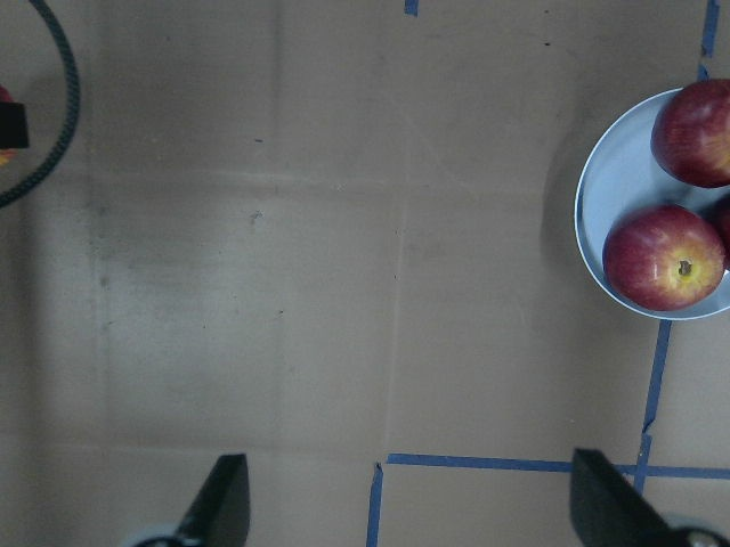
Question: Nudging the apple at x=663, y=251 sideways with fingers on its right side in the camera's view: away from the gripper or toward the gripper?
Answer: Toward the gripper

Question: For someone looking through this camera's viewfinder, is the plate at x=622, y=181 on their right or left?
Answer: Right

